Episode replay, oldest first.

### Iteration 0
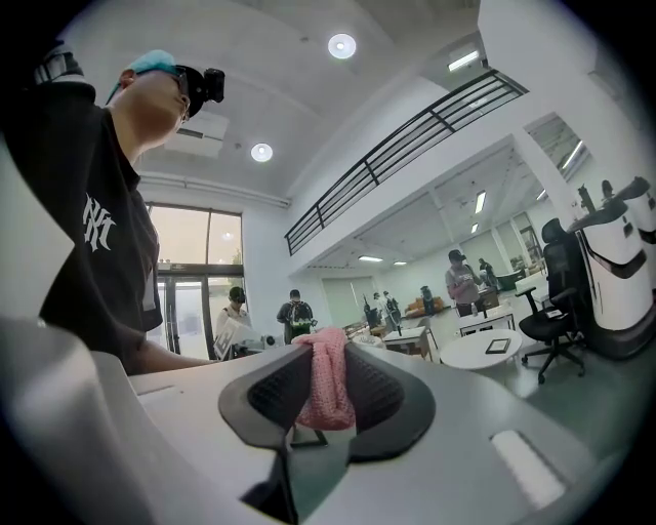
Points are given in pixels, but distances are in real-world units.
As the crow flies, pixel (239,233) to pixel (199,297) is 216 cm.
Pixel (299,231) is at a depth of 447 cm.
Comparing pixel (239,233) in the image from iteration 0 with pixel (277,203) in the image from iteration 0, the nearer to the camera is pixel (239,233) in the image from iteration 0.

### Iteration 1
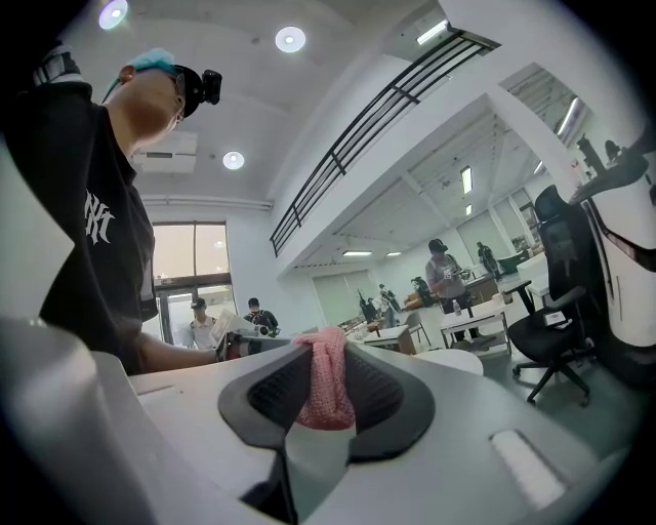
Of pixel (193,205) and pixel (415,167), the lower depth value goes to pixel (415,167).
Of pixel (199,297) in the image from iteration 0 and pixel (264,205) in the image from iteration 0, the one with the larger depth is pixel (264,205) in the image from iteration 0.
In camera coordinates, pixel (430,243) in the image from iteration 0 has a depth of 549 cm.

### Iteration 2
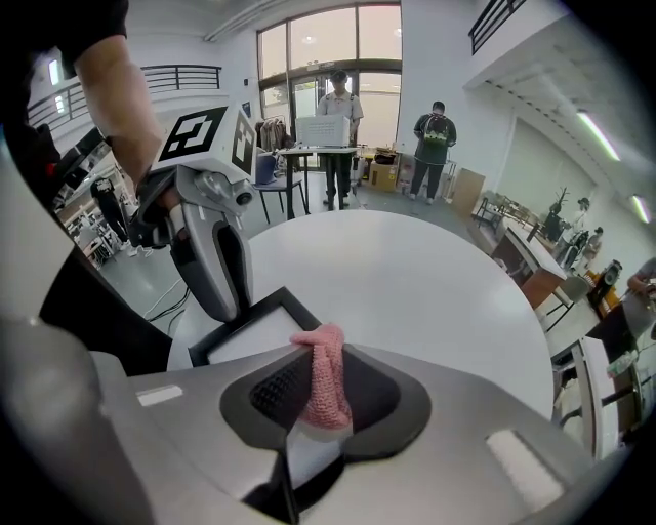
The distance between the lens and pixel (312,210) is 207 cm.
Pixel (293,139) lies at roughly 324 cm from the camera.
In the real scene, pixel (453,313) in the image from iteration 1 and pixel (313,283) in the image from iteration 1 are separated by 429 cm, point to point.
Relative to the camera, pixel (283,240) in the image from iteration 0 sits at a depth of 492 cm.

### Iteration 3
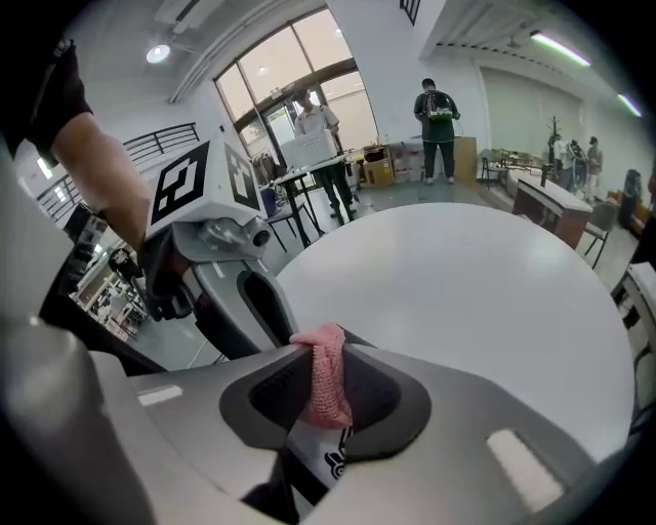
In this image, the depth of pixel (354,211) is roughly 209 cm.
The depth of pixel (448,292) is 13 cm.

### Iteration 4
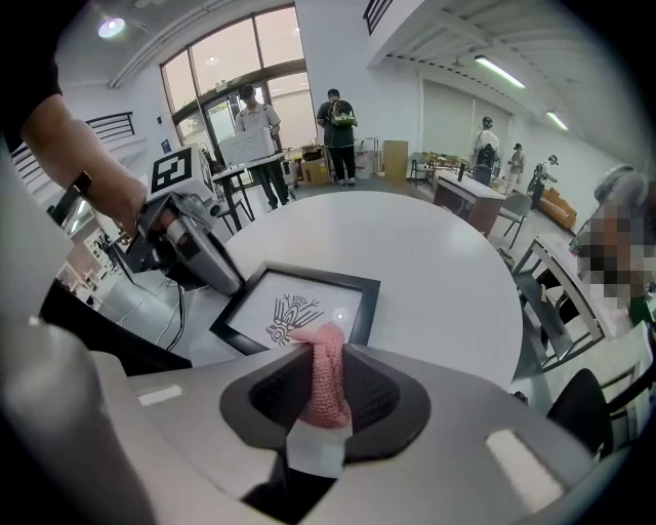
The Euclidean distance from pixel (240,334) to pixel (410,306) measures 18 cm.
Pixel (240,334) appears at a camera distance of 14 cm.
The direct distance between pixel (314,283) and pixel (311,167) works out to 319 cm.

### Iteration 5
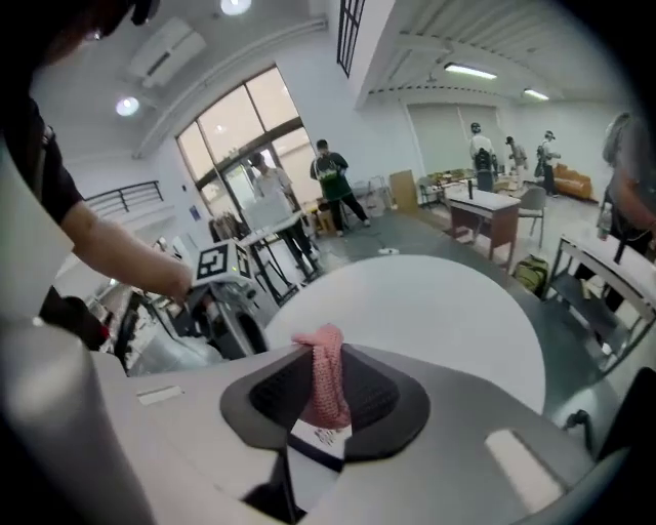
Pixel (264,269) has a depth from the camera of 149 cm.
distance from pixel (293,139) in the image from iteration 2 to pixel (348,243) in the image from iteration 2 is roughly 447 cm
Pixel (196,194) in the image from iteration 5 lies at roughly 351 cm from the camera.
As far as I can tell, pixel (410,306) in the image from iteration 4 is 15 cm from the camera.
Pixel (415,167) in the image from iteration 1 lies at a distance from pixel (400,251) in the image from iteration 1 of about 529 cm.
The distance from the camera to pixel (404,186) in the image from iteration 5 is 344 cm.
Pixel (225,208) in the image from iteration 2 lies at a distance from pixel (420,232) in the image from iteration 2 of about 31 cm.
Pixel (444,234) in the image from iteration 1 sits 560 cm from the camera.
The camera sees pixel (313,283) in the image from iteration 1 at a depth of 533 cm.
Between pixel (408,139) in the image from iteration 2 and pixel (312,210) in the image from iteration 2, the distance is 271 cm.
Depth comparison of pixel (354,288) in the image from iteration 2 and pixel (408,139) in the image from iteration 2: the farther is pixel (408,139) in the image from iteration 2.
